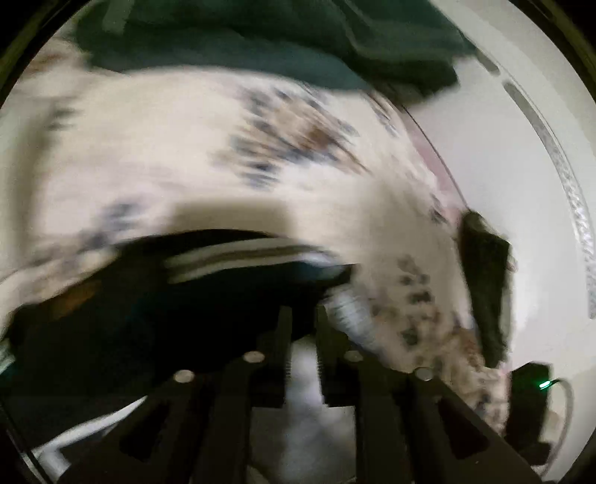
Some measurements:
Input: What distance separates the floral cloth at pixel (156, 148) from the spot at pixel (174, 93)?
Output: Around 96 millimeters.
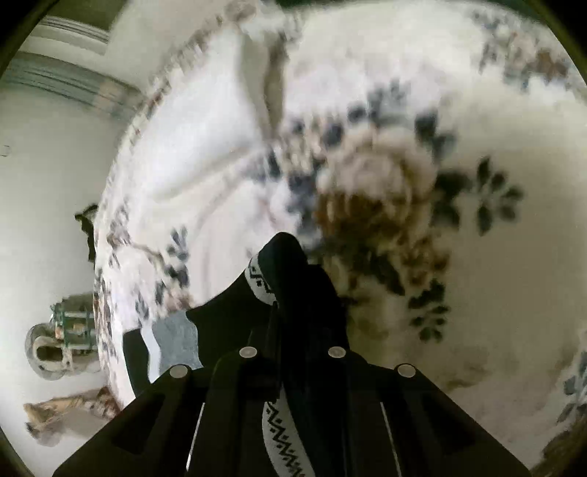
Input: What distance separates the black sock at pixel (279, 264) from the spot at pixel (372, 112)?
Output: Around 165 millimeters.
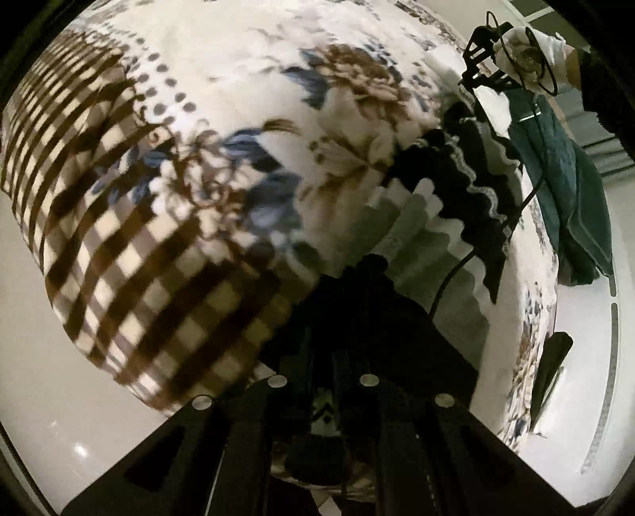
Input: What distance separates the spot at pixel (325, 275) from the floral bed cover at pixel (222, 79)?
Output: Around 168 millimeters.
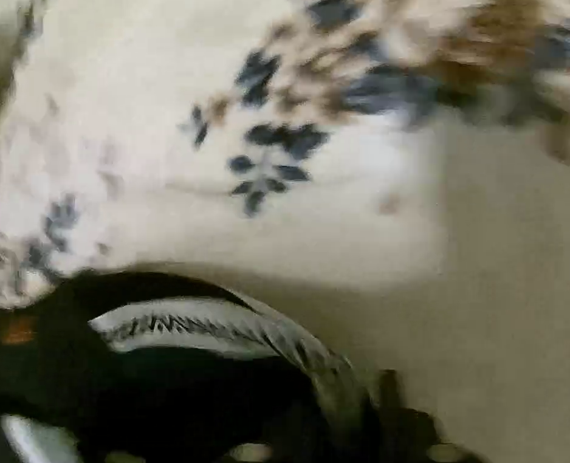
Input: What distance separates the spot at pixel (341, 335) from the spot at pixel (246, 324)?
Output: Around 33 millimeters.
